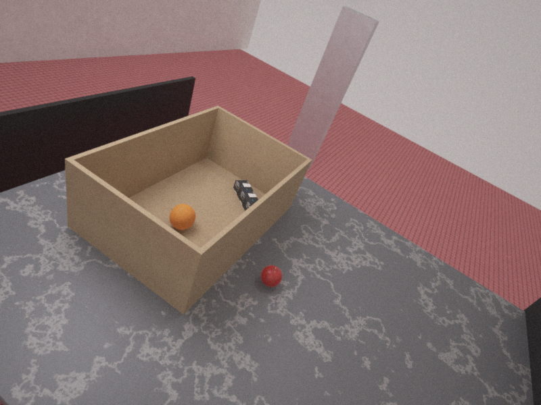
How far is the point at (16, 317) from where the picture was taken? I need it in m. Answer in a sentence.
In this image, the depth of the point at (16, 317) is roughly 0.727 metres.
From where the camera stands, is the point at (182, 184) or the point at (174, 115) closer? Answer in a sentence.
Between the point at (182, 184) and the point at (174, 115), the one more in the foreground is the point at (182, 184).
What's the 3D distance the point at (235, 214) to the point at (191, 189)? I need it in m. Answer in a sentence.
A string stretched from the point at (235, 214) to the point at (191, 189) would measure 0.178 metres.
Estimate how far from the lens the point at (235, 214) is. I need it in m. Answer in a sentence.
From where the picture was taken, the point at (235, 214) is about 1.187 metres away.
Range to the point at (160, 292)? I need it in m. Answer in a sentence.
The point at (160, 292) sits 0.857 metres from the camera.
